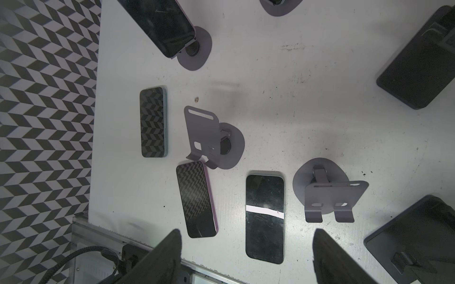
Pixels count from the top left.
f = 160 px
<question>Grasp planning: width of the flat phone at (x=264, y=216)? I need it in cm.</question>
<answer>Close to 7.0 cm.</answer>
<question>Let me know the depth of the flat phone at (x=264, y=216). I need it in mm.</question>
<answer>288 mm or so.</answer>
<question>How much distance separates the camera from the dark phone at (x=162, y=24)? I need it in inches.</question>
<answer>10.3 in.</answer>
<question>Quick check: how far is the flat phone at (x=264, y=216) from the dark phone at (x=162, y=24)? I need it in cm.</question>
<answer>Straight line: 35.3 cm.</answer>
